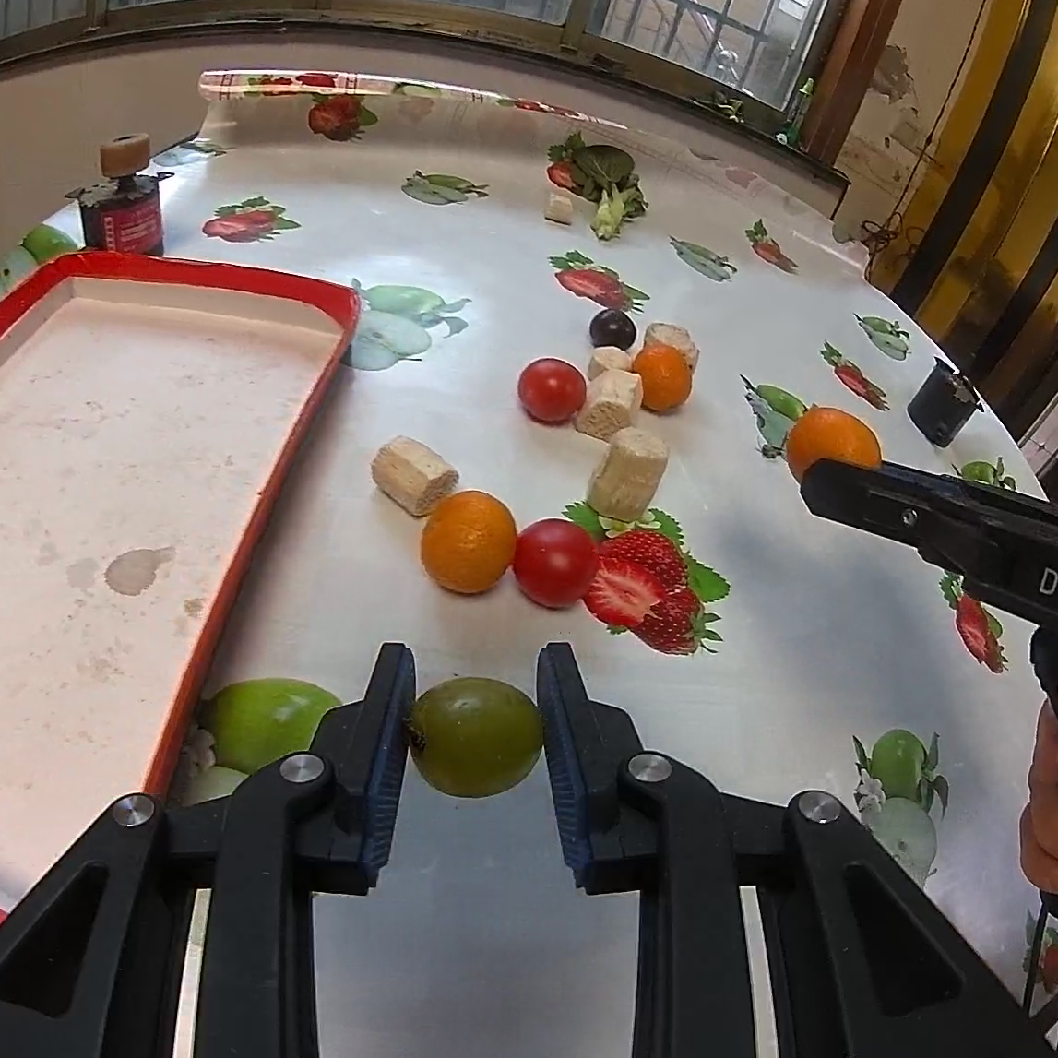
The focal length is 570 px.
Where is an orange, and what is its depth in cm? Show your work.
Position in the image: (468, 539)
Opposite edges: (468, 491), (468, 593)
Size in the image = 593 - 491 = 102 px
True size ≈ 3.5 cm
Depth = focal length · true size / size in the image = 570 · 3.5 / 102 = 19.6 cm
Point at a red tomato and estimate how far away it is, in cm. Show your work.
Position in the image: (555, 560)
Opposite edges: (547, 606), (563, 520)
Size in the image = √((563 - 547)² + (606 - 520)²) = 87 px
True size ≈ 3.1 cm
Depth = focal length · true size / size in the image = 570 · 3.1 / 87 = 20.3 cm
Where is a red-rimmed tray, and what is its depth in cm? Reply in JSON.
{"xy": [12, 585], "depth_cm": 16.1}
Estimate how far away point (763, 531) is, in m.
0.265
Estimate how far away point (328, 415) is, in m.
0.252
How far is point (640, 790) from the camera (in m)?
0.075
